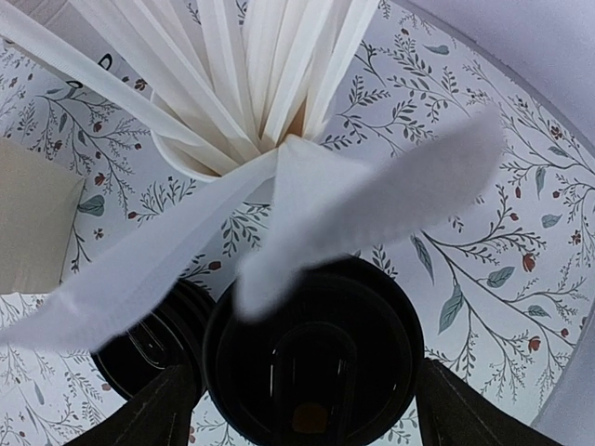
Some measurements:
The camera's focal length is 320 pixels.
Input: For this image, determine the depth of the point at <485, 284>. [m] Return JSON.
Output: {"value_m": 0.223}
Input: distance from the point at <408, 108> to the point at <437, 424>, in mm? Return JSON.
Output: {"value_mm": 240}
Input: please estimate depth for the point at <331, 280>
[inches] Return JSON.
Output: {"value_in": 3.7}
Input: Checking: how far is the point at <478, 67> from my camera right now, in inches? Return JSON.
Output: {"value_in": 10.2}
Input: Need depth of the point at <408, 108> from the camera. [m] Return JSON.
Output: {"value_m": 0.249}
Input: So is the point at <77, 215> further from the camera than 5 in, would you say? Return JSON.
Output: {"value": true}
